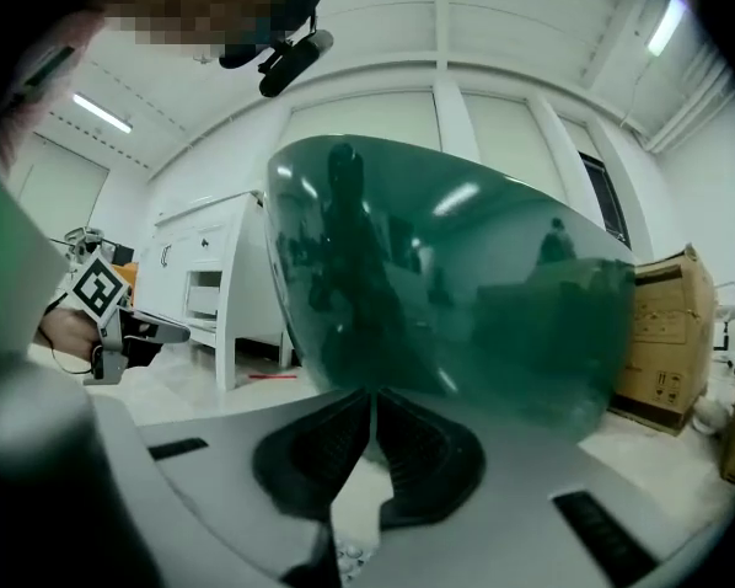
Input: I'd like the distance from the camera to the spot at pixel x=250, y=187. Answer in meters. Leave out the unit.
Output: 0.622
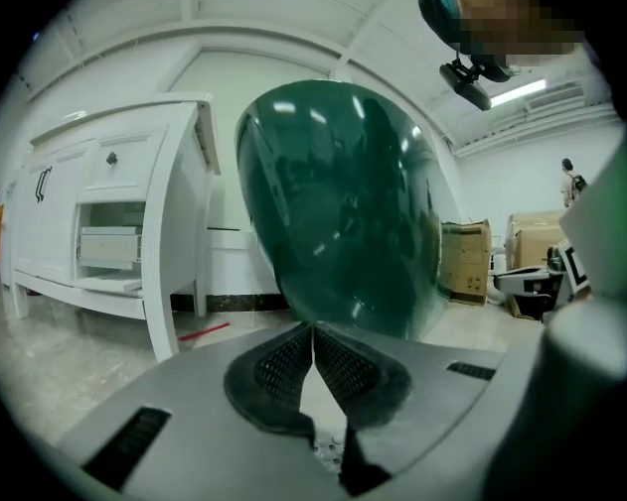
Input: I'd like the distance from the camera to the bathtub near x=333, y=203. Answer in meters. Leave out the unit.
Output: 0.324
